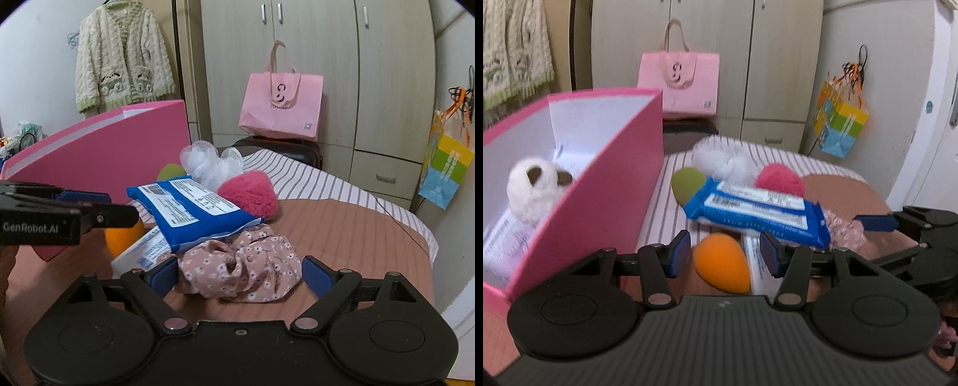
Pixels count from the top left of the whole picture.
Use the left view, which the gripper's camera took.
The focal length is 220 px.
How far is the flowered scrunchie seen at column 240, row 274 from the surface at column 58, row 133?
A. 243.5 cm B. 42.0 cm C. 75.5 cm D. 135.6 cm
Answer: B. 42.0 cm
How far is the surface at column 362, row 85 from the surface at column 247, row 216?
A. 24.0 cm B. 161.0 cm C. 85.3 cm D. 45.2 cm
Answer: C. 85.3 cm
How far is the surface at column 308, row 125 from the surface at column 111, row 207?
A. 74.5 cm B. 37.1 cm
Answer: A. 74.5 cm
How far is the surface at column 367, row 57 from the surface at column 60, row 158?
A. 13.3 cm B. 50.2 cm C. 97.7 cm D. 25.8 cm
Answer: C. 97.7 cm
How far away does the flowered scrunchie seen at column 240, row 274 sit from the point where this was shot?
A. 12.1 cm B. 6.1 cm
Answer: A. 12.1 cm
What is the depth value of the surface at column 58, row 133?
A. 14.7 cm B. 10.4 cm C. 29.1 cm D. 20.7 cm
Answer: C. 29.1 cm
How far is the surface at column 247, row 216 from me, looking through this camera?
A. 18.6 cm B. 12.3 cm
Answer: A. 18.6 cm
